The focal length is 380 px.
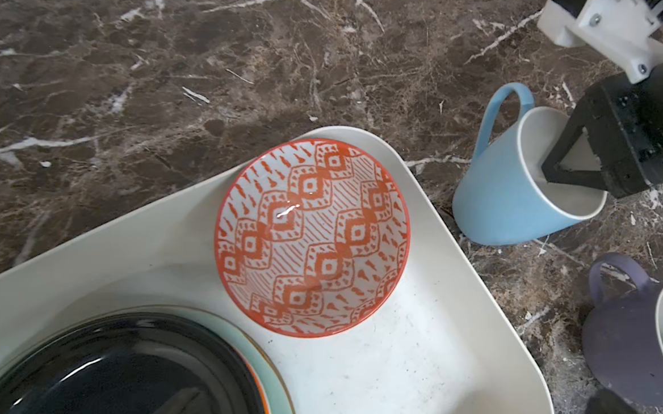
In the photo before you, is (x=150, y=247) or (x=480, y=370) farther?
(x=480, y=370)

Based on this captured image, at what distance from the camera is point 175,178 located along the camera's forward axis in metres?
0.338

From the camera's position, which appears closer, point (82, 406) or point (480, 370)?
point (82, 406)

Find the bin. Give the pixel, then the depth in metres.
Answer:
(481, 386), 0.296 metres

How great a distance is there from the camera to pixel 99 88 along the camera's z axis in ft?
1.182

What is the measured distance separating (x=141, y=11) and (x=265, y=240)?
0.262 meters

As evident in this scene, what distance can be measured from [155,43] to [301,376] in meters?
0.305

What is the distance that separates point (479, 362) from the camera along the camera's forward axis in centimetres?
29.8

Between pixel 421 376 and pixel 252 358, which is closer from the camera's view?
pixel 252 358

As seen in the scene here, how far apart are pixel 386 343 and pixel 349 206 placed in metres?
0.106

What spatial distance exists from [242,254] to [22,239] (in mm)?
168

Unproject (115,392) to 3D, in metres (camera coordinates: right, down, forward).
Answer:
(-0.119, 0.099, 0.246)

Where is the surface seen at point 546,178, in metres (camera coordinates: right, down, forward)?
(0.178, -0.022, 0.290)

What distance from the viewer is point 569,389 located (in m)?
0.301

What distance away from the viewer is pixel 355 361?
29.6 centimetres

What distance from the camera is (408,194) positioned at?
27.8cm

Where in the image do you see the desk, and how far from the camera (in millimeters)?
(150,32), 385 millimeters

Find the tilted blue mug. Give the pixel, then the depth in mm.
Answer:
[504, 208], 270 mm

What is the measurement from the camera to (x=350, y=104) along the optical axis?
380 millimetres

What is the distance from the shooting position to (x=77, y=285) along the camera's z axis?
27.2 centimetres
